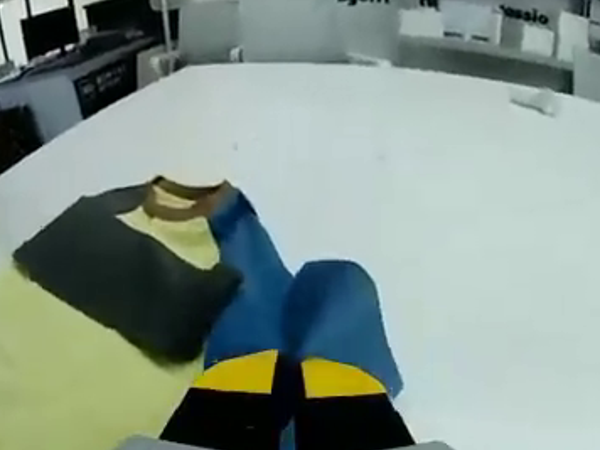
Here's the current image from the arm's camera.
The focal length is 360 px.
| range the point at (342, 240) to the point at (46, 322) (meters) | 0.311 |
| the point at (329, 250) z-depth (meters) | 0.356 |
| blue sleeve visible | Yes |
